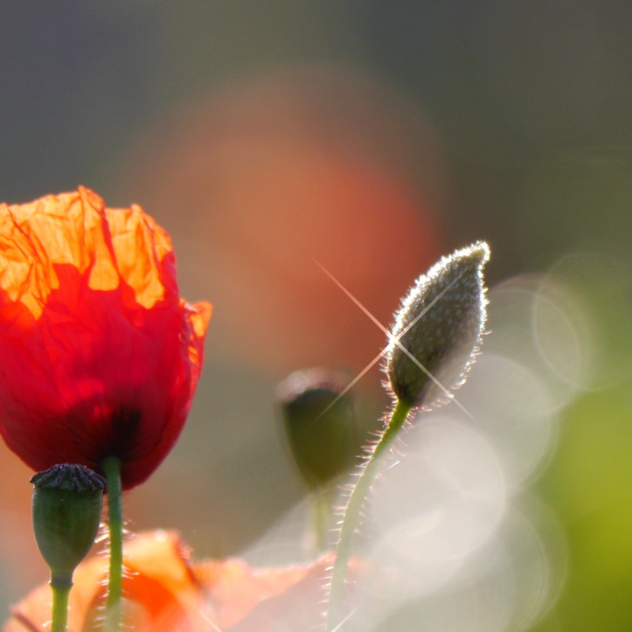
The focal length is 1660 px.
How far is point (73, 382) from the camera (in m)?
0.187
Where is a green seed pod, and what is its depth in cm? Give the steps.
Location: (437, 329)
Edges: (407, 403), (475, 243)
Apparent size = sqrt((475 - 407)^2 + (403 - 243)^2) = 174 px
Actual size ≈ 2.1 cm
Depth = focal length * actual size / apparent size = 1660 * 2.1 / 174 = 20.0 cm
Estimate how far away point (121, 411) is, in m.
0.189
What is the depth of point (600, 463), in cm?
17.1
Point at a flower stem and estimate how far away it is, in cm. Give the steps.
Location: (358, 511)
Edges: (326, 626), (398, 401)
Apparent size = sqrt((398 - 326)^2 + (626 - 401)^2) = 236 px
Actual size ≈ 2.6 cm
Depth = focal length * actual size / apparent size = 1660 * 2.6 / 236 = 18.3 cm
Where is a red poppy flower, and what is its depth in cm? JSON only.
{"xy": [158, 613], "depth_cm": 20.0}
